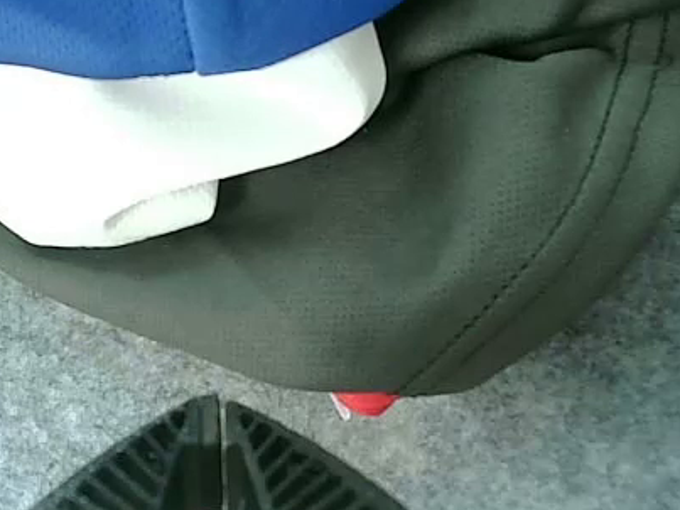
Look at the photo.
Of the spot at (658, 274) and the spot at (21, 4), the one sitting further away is the spot at (658, 274).
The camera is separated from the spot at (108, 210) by fifteen centimetres.
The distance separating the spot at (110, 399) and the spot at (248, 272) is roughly eight centimetres.
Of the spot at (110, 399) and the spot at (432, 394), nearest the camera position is the spot at (432, 394).
